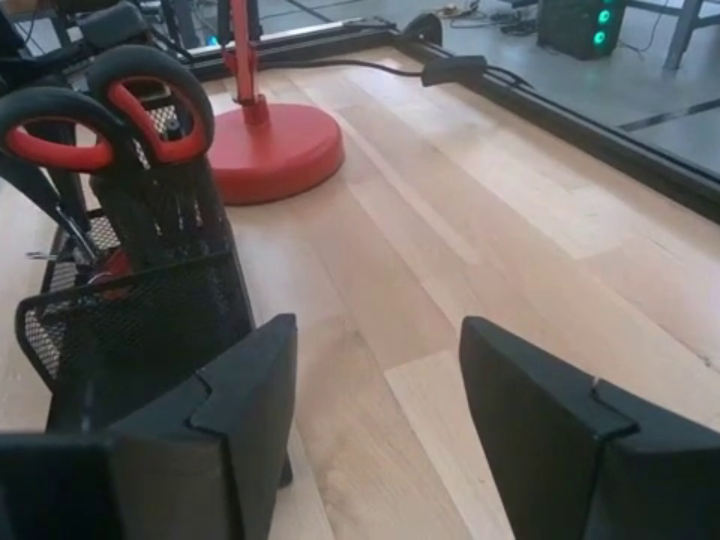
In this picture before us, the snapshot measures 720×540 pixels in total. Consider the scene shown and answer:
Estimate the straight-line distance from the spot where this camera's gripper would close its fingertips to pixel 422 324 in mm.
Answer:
159

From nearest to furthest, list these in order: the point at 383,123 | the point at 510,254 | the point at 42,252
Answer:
the point at 510,254 → the point at 42,252 → the point at 383,123

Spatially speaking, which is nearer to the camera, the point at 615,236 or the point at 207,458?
the point at 207,458

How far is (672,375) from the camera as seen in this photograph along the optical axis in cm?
23.0

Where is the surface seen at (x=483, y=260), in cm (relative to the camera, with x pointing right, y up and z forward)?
(7.5, 0.6, 30.4)

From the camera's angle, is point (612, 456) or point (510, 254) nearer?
point (612, 456)

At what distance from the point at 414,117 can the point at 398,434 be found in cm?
34.5

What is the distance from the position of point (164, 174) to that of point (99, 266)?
0.312 feet

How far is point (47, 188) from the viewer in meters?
0.258

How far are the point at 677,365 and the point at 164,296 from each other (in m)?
0.249

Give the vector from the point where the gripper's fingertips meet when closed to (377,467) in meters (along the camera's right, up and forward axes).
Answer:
(0.002, -0.064, 0.094)

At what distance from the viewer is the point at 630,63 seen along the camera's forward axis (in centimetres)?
275.1

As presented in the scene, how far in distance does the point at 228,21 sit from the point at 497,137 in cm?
25.0

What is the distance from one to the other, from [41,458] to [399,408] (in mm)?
202

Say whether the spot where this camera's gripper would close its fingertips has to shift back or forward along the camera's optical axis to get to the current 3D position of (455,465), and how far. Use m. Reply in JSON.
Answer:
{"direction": "forward", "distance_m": 0.093}

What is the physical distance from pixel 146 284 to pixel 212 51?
1.749ft

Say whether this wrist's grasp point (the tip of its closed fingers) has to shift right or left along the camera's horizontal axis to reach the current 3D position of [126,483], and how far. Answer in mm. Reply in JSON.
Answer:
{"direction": "left", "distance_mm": 23}

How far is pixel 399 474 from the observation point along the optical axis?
0.200 m

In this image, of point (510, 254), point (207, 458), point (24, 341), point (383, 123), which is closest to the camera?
point (207, 458)

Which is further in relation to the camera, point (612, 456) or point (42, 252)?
point (42, 252)

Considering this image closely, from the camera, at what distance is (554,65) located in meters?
2.815

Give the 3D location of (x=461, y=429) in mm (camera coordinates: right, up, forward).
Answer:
(44, -69, 215)

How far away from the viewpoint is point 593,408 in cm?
6.6

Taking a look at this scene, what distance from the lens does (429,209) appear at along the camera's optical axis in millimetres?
353

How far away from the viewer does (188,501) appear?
4.9 centimetres

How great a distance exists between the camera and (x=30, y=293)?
307 millimetres

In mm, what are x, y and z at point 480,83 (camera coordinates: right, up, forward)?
(122, 190, 500)
